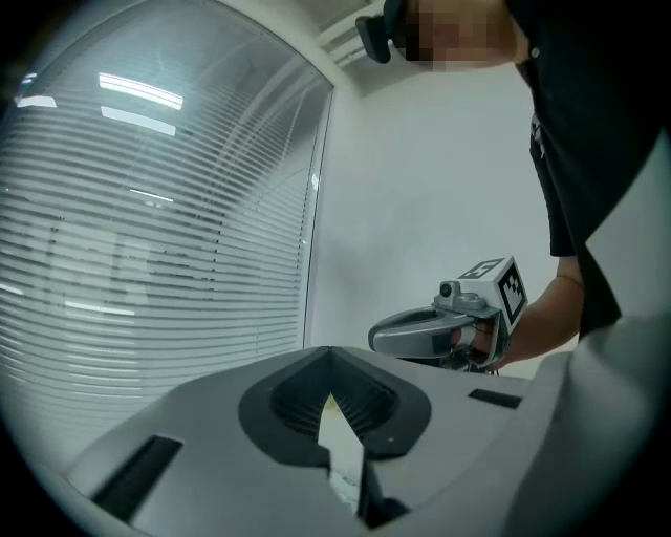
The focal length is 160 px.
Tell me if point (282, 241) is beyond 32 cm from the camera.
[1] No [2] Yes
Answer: 2
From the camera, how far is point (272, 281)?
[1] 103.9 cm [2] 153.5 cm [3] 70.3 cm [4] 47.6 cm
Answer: 4
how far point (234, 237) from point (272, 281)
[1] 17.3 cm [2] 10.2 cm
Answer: 1
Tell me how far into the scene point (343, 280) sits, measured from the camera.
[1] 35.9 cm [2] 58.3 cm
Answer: 2
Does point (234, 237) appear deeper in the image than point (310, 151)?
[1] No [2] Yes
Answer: 1
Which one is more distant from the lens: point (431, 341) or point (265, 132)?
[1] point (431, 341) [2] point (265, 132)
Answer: 2
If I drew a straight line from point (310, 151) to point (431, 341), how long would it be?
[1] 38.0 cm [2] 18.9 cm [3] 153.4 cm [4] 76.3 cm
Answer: 4
